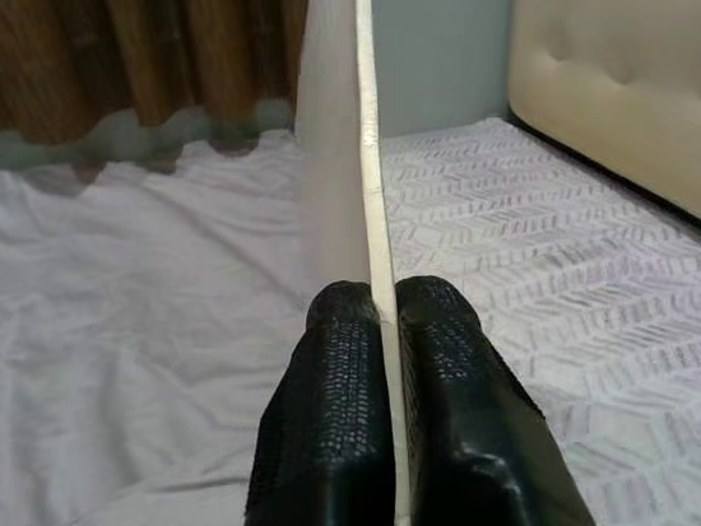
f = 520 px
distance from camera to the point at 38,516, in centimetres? Maybe 38 centimetres.
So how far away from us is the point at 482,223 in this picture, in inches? I'd estimate 28 inches.
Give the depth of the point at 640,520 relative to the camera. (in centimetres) Estimated at 36 centimetres.
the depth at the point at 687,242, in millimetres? 643 millimetres, roughly.
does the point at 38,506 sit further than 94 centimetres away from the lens No
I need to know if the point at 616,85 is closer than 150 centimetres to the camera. Yes
